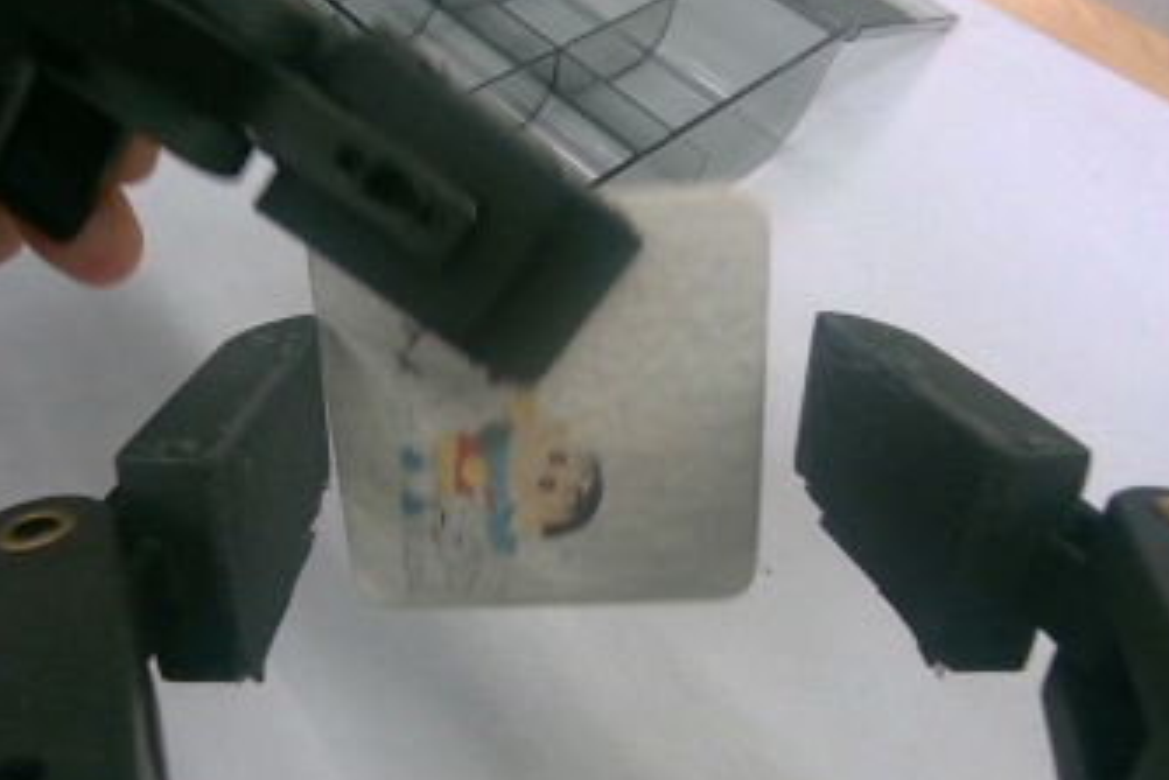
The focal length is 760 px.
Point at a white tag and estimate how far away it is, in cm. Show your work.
Location: (565, 487)
Edges: (331, 406), (762, 390)
Span in pixels = sqrt((762 - 331)**2 + (406 - 390)**2) = 431 px
Real span ~ 5.6 cm
Distance from the camera = focal length * real span / span in pixels = 760 * 5.6 / 431 = 9.9 cm
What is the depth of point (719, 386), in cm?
10.1
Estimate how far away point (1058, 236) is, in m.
0.255
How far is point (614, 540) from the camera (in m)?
0.107
